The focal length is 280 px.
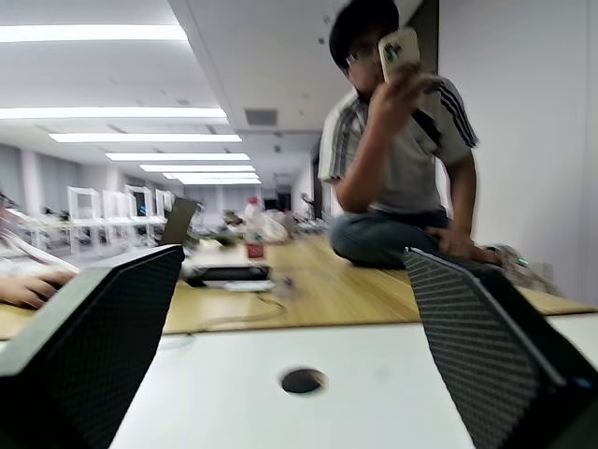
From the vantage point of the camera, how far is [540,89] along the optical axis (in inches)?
52.12

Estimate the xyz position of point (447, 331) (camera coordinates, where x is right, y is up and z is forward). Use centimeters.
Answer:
(3.9, -2.4, 7.4)

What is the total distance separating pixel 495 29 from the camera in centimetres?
158.0

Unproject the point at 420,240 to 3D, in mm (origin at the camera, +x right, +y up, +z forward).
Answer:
(358, -4, 830)

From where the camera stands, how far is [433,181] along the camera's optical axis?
1.024 metres

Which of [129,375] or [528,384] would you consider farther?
[129,375]

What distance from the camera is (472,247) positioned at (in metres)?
0.817

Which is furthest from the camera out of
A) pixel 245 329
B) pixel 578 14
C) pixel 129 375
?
pixel 578 14

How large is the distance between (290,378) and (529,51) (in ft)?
6.217

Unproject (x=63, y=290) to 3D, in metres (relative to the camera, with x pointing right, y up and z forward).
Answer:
(-0.053, -0.011, 0.063)

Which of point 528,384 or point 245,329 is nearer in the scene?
point 528,384

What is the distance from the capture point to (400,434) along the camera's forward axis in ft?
0.721

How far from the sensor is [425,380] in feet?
0.944

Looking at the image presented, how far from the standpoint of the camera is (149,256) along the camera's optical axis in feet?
0.259

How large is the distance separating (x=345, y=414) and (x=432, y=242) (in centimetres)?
70.2

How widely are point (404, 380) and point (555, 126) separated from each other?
1.558 m

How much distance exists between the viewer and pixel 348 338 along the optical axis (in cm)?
38.5

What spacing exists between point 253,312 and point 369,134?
21.23 inches

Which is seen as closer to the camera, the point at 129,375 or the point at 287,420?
the point at 129,375

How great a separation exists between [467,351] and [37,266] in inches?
44.81

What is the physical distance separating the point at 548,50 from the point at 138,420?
1937 mm

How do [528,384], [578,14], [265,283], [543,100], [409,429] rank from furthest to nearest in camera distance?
[543,100]
[578,14]
[265,283]
[409,429]
[528,384]

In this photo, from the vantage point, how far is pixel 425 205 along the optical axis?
1.035m
